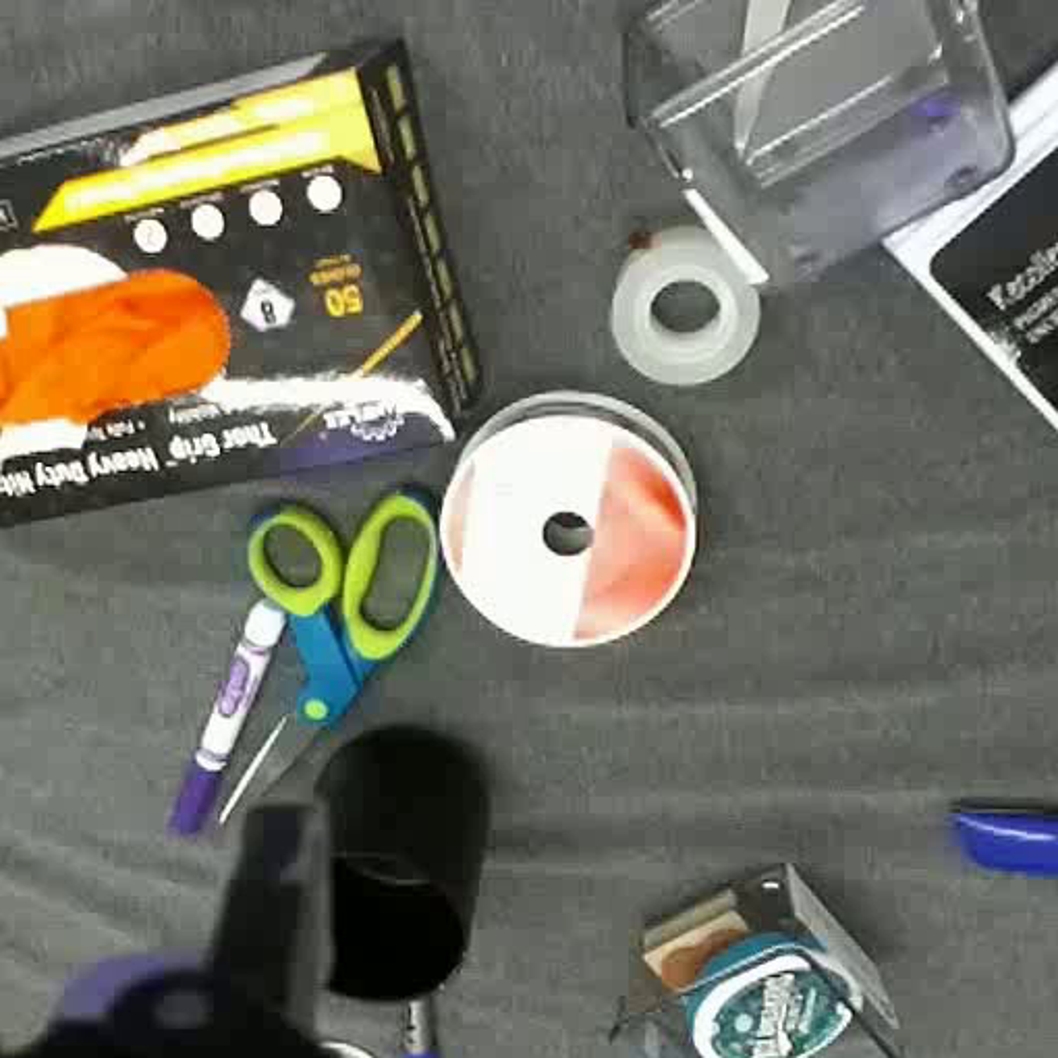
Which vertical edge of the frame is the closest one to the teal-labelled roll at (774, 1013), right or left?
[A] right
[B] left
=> A
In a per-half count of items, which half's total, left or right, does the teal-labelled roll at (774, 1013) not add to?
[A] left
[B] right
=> A
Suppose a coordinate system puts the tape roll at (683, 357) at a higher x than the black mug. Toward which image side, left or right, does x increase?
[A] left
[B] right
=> B
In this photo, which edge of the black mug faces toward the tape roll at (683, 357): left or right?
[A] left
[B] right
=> B
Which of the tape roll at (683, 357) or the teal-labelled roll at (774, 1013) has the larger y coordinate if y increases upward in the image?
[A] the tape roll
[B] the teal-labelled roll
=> A
